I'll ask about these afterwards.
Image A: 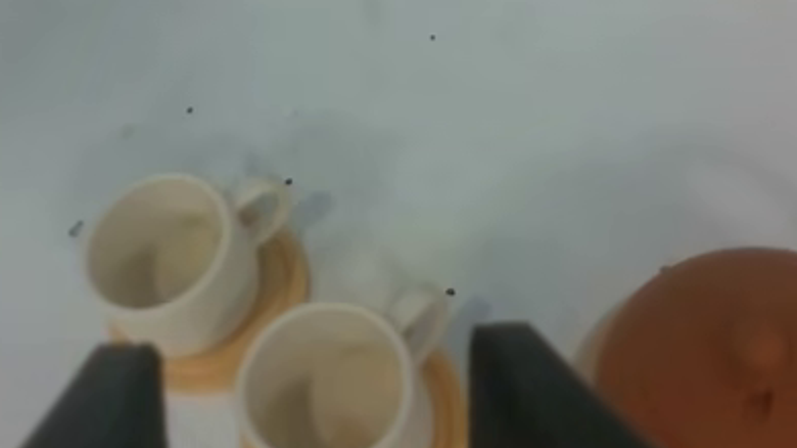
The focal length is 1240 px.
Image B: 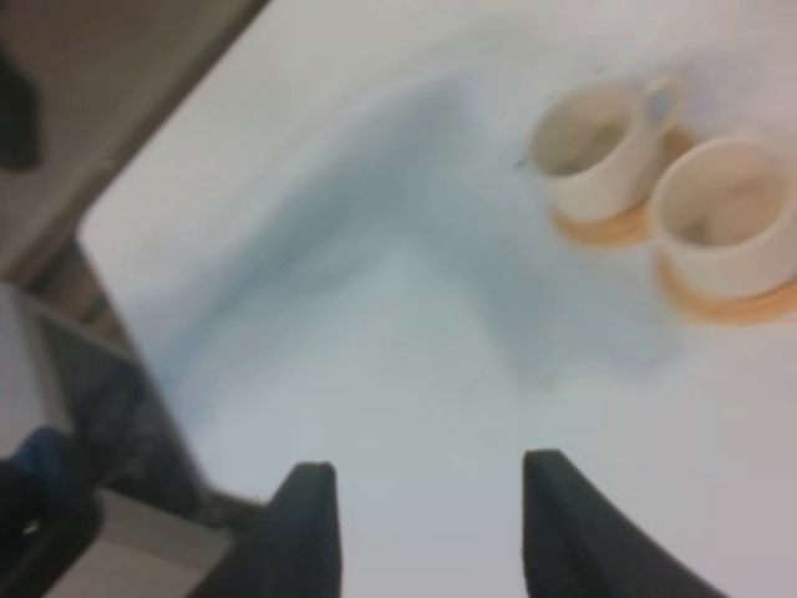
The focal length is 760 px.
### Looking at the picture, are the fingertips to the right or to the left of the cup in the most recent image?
left

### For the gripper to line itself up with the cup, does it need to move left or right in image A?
left

